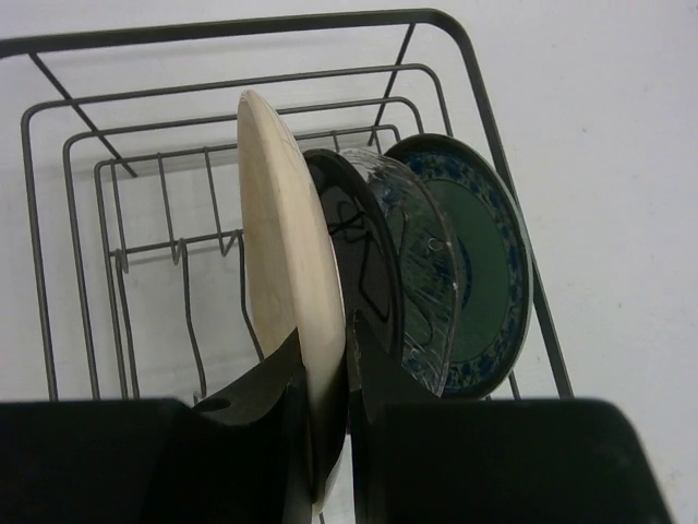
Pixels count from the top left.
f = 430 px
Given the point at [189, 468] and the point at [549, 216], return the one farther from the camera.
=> point at [549, 216]
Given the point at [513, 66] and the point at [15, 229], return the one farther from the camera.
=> point at [513, 66]
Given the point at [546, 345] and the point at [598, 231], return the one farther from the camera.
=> point at [598, 231]
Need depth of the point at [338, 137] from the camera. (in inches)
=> 13.2
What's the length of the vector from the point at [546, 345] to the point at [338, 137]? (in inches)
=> 8.4
